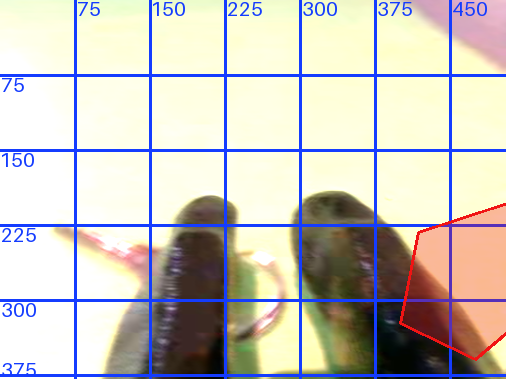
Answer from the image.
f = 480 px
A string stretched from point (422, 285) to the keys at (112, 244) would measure 0.088 metres.
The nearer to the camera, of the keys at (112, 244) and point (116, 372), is point (116, 372).
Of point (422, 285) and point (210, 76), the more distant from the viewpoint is point (210, 76).
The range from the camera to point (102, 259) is 0.126 metres.
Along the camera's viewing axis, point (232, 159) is 0.162 metres out.
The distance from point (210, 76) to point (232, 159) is 0.062 metres.
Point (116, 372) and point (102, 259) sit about 0.069 metres from each other.
